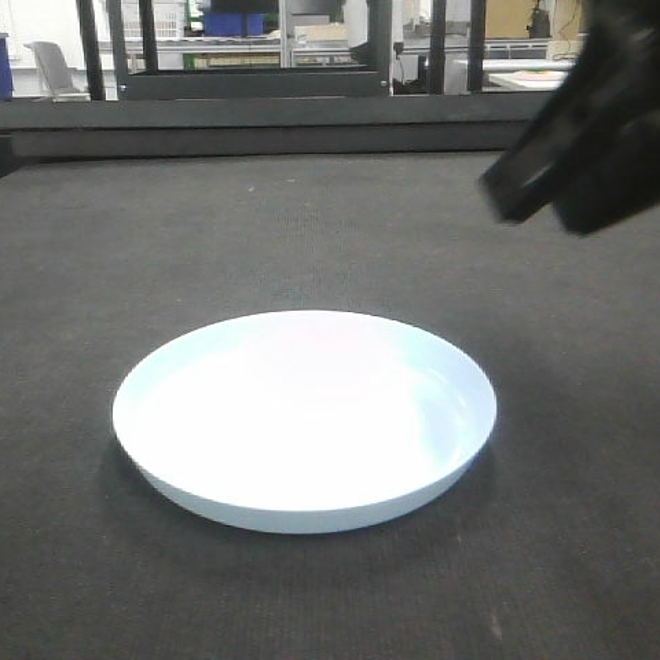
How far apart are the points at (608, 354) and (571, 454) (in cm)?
12.1
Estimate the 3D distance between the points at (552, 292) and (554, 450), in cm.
21.3
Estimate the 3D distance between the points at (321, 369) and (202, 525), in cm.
13.6
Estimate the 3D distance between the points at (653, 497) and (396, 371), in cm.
14.5
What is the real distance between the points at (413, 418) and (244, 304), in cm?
19.2
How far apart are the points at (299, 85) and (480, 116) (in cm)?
87.3
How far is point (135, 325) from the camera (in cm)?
45.8
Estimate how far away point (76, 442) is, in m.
0.333
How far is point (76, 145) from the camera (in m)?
1.017
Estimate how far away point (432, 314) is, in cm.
47.0
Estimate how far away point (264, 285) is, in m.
0.531
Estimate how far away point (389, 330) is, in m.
0.403
